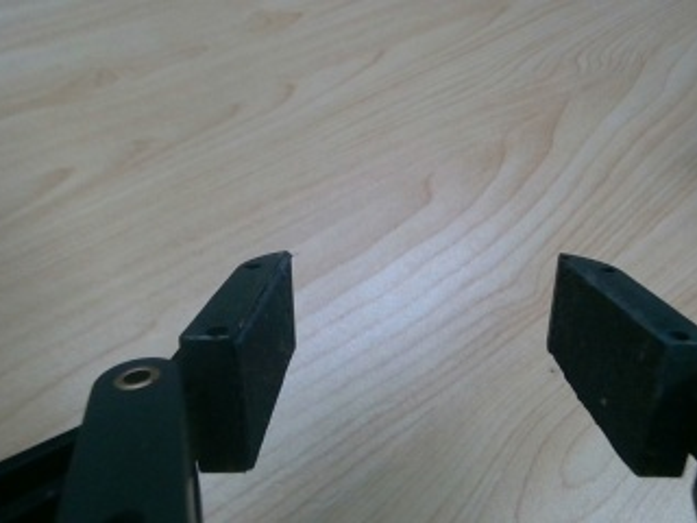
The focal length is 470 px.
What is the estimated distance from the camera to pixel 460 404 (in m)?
0.16

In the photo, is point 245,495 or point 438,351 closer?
point 245,495

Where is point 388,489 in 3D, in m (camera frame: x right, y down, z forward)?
(0.013, 0.071, 0.146)

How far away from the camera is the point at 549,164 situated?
0.766 ft

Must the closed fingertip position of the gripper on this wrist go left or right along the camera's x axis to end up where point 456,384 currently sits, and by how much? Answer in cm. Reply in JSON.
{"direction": "right", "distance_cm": 2.2}

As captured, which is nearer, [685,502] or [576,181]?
[685,502]

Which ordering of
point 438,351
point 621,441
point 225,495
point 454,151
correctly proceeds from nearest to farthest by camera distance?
point 621,441 < point 225,495 < point 438,351 < point 454,151

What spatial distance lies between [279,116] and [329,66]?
53 millimetres

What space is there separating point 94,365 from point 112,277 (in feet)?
0.12

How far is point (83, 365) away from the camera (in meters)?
0.17

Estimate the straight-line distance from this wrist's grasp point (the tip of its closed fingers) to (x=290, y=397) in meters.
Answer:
0.07

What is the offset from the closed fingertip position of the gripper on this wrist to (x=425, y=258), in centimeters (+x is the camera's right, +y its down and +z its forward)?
(1.6, -0.9, 8.5)

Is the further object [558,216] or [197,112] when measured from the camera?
[197,112]

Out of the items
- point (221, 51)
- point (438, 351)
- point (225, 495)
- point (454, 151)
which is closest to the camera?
point (225, 495)

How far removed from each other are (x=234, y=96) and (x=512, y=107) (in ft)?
0.50

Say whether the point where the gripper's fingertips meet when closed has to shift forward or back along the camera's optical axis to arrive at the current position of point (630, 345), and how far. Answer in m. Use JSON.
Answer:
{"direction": "back", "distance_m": 0.040}

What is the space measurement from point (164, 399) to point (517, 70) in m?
0.28

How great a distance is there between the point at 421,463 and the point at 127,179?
0.562 ft

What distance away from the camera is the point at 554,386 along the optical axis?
166 mm

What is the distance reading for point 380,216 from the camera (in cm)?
21.0

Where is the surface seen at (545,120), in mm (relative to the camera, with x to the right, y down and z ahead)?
(109, -78, 254)

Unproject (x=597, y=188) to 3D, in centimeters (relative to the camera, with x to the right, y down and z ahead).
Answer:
(12.3, -3.6, 22.5)

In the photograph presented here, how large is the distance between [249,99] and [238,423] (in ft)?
0.70

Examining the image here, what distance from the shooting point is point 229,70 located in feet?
0.87

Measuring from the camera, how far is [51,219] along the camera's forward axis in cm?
20.2

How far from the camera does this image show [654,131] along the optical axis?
254mm

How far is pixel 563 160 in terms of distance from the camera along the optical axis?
9.29 inches
